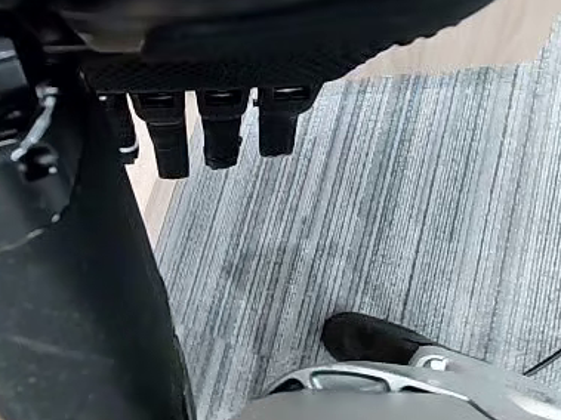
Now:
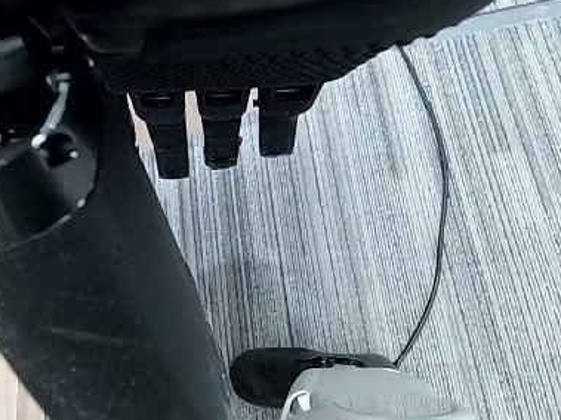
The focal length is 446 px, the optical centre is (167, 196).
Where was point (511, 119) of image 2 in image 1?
out of view
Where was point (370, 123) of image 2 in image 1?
out of view
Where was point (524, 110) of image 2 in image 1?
out of view
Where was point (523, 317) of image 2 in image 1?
out of view
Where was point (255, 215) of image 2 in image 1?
[410, 182]
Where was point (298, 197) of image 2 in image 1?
[469, 178]
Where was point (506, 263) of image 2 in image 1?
out of view
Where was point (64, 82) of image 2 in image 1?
on the gripper
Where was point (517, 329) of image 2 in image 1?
out of view
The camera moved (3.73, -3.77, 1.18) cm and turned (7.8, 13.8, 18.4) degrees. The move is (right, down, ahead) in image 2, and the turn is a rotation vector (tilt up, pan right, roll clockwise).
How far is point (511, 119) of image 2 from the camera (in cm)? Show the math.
Match in image 1: out of view, so can't triangulate
Depth by eye ≈ 56.2 cm
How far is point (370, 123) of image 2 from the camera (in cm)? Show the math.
Match in image 1: out of view, so can't triangulate
Depth by eye ≈ 61.6 cm
